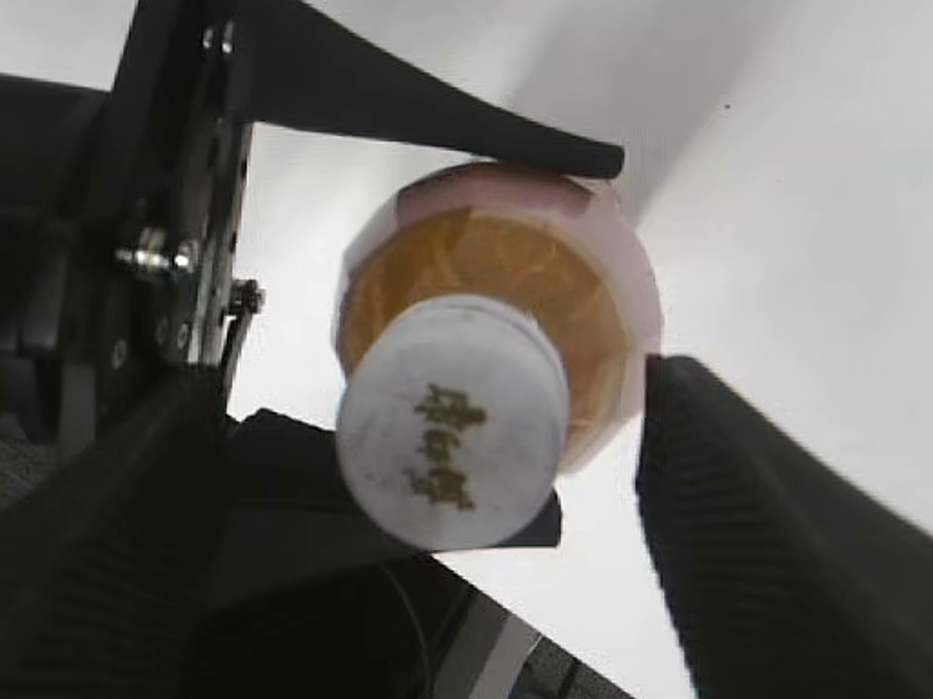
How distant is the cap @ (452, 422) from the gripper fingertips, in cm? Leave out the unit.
1.1
